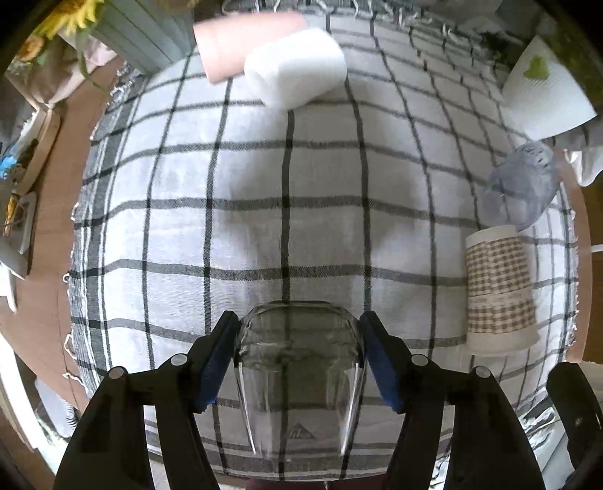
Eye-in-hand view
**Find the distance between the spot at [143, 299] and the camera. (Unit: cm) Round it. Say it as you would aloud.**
sixteen centimetres

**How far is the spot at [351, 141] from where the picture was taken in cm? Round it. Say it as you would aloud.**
seventeen centimetres

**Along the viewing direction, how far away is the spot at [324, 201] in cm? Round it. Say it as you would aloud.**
seventeen centimetres

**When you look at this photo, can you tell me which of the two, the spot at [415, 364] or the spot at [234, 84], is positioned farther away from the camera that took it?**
the spot at [234, 84]

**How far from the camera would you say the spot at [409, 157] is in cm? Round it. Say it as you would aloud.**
seventeen centimetres

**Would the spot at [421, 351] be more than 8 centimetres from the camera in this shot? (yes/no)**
yes

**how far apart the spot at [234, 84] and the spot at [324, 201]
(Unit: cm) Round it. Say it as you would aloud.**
sixteen centimetres

